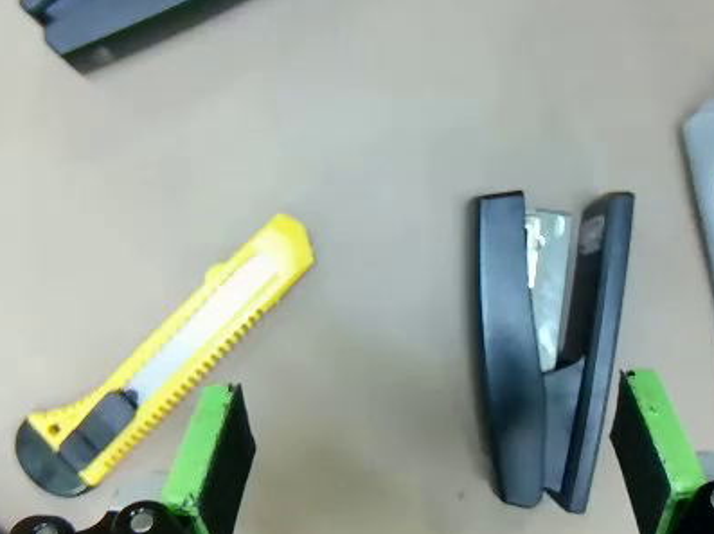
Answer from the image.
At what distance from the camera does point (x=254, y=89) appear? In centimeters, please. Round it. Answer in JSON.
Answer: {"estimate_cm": 25}
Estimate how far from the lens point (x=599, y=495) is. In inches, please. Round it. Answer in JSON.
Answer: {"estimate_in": 10}
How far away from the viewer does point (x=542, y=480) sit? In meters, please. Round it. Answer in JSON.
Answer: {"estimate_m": 0.24}
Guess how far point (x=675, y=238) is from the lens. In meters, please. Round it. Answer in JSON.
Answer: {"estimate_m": 0.26}
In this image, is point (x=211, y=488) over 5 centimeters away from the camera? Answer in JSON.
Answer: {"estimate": true}
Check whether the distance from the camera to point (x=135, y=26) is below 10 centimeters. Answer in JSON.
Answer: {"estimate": false}
